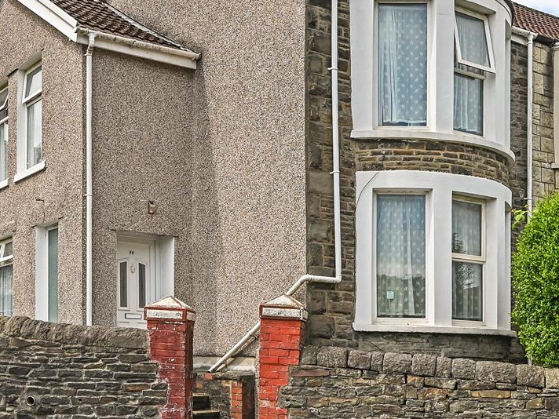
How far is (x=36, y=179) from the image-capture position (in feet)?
58.7

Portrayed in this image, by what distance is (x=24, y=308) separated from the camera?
18.1 metres

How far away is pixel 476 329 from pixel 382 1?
467 centimetres

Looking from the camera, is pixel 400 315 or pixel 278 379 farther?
pixel 400 315

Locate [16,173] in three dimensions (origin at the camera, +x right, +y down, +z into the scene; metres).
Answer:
(-4.27, -0.58, 18.72)

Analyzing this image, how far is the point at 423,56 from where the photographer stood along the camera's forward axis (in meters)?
15.8

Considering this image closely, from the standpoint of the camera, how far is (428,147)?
15622 mm

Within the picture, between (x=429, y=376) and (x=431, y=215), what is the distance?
3152 millimetres

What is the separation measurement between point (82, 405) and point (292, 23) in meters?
5.80

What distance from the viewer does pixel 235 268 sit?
1633 centimetres

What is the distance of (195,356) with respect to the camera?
54.5 ft

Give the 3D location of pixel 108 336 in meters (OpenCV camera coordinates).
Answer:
(-1.94, 1.43, 13.22)

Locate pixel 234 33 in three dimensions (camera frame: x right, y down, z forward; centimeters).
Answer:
(-66, -259, 1678)

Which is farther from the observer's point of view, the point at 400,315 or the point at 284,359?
the point at 400,315

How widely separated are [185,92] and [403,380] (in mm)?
6504

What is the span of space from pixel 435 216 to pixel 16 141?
7.28 metres

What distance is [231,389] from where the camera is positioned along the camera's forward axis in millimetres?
14851

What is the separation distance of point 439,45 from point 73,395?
6752 mm

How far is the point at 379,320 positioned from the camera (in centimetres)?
1532

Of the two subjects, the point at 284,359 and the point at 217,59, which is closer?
the point at 284,359

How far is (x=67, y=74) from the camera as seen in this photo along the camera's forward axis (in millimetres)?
16972
